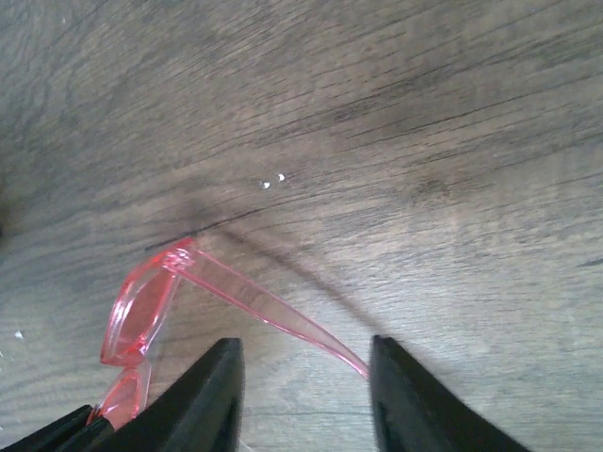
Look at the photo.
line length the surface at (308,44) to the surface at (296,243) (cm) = 7.9
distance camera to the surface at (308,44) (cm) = 13.6
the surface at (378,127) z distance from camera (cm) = 13.5
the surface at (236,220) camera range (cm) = 16.9
